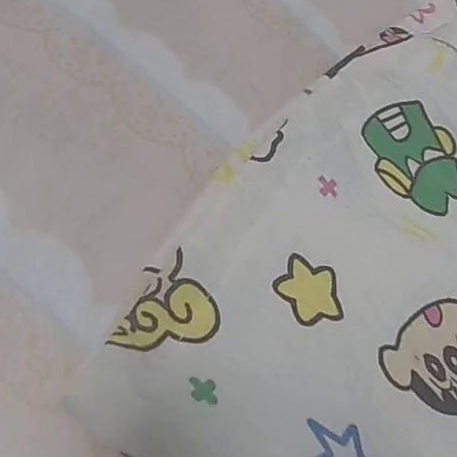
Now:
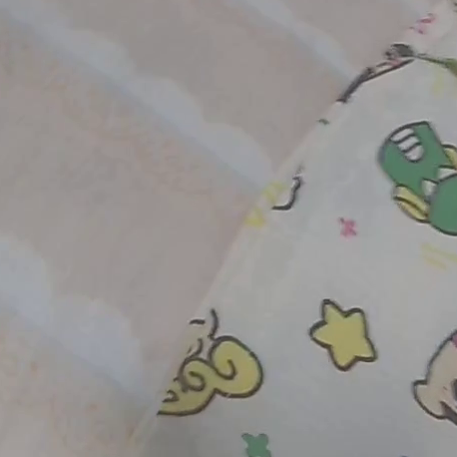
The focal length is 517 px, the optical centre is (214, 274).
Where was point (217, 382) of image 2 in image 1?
[169, 324]
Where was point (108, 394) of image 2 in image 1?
[50, 329]
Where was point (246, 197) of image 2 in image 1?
[218, 153]
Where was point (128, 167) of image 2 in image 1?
[100, 110]
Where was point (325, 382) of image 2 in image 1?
[285, 336]
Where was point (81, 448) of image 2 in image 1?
[16, 381]
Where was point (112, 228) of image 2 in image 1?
[75, 167]
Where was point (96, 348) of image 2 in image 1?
[43, 282]
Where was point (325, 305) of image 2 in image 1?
[293, 259]
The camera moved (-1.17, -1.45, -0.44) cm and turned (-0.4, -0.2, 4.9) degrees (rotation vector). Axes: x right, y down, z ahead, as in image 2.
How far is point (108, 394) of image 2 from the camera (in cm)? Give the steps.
Same point in image 1: (50, 329)
Lens distortion: too large to triangulate
Estimated depth ≈ 13.0 cm
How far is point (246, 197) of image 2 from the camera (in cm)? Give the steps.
Same point in image 1: (218, 153)
Lens distortion: small
Corrected for the turn = (218, 153) rotated by (0.4, 0.2, -4.9) degrees = (209, 149)
Disparity in y = 149 - 197 = -48 px
Pixels from centre = 149 - 274 = -125 px
Depth = (focal length · move down - pixels from centre · move ahead) / disparity = (517 · (-1.45) - (-125) · (-0.44)) / (-48) = (-749.65 - 55) / (-48) = -804.65 / (-48) = 16.8 cm
